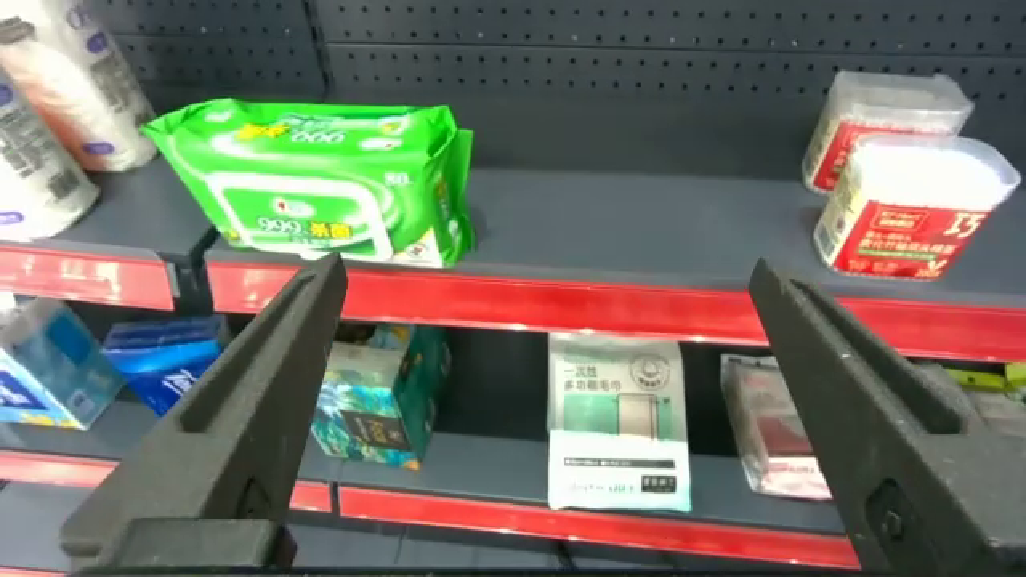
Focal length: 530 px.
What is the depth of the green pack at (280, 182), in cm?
34.8
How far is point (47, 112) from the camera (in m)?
0.433
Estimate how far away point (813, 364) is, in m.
0.106
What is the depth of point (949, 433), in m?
0.083
